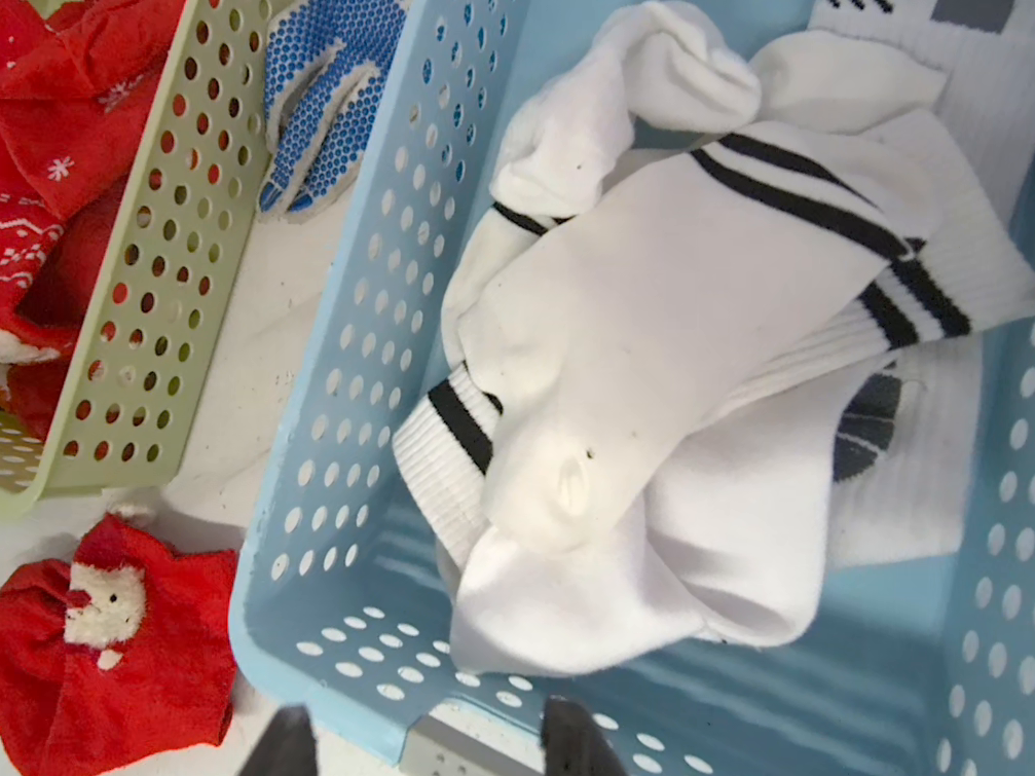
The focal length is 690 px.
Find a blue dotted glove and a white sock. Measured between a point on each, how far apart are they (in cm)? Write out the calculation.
Blue dotted glove: at (334, 38), depth ~ 32.9 cm
White sock: at (629, 321), depth ~ 19.9 cm
Offset across the image ~ 16.4 cm
Depth offset = 32.9 - 19.9 = 13.0 cm
Straight-line distance = sqrt(offset across the image**2 + depth offset**2) = sqrt(16.4**2 + 13.0**2) = 20.9 cm
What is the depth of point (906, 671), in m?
0.22
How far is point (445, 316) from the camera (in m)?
0.27
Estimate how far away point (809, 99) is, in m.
0.24
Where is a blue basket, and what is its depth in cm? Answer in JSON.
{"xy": [896, 766], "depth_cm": 21.7}
